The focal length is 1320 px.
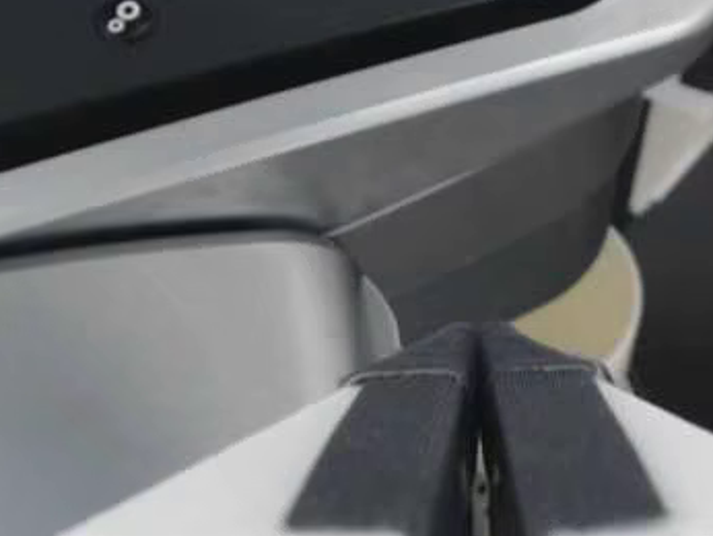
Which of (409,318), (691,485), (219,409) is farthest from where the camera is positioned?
(409,318)

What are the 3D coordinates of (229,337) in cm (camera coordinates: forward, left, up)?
(23.1, 2.2, -1.2)

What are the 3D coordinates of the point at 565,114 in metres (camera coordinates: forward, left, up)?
(0.253, -0.040, 0.030)

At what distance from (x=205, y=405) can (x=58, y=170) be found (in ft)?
0.16

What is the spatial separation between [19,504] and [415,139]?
0.09m

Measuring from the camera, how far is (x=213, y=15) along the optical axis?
24.1cm

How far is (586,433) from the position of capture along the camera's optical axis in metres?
0.09

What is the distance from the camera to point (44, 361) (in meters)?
0.22

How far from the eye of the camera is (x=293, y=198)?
24.6 cm

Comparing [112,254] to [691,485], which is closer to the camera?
[691,485]

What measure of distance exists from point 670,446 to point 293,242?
16.4 cm

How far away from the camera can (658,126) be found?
0.50 meters

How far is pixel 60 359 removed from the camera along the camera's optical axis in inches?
8.80

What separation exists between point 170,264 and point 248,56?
0.129ft

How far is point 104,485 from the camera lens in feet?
0.71

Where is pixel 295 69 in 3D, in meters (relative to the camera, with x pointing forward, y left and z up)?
(0.239, 0.011, 0.036)

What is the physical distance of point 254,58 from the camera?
23.6 cm

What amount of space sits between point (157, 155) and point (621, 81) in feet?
0.29

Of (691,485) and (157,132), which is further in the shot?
(157,132)

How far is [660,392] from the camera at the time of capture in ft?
1.70

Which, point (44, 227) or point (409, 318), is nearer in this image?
point (44, 227)

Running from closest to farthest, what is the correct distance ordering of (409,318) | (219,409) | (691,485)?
(691,485) < (219,409) < (409,318)

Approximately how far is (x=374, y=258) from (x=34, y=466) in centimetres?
8.3
